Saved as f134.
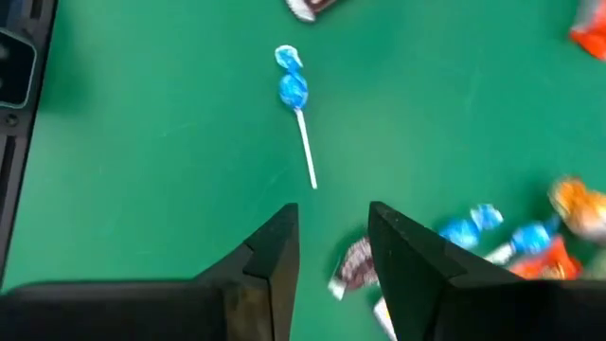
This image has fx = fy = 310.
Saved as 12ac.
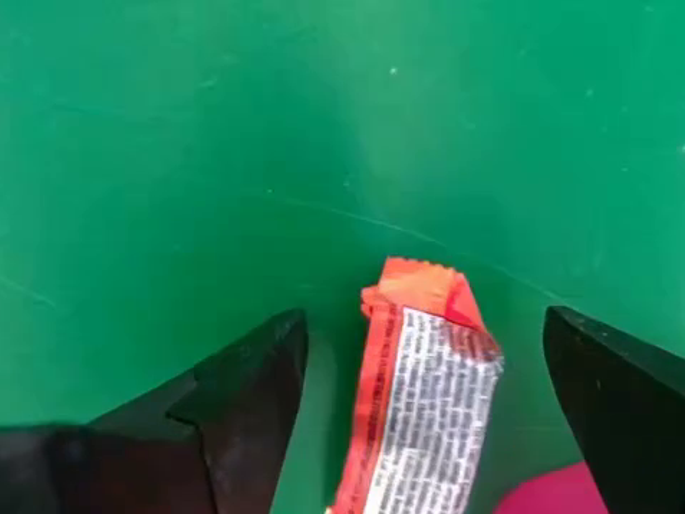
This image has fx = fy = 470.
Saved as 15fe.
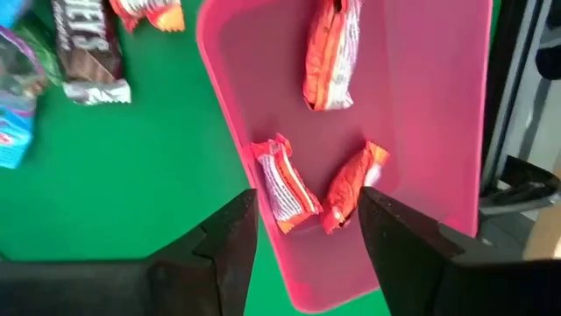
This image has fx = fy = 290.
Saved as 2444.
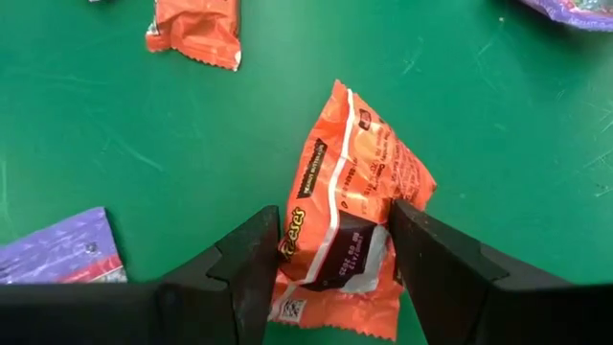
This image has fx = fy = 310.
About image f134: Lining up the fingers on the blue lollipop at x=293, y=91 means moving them 1.6 cm to the left and 3.3 cm up.
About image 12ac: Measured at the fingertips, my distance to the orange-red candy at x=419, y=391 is 1.6 cm.
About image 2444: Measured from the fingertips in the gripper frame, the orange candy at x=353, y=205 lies 0.4 cm to the right, 1.2 cm up and 0.9 cm back.
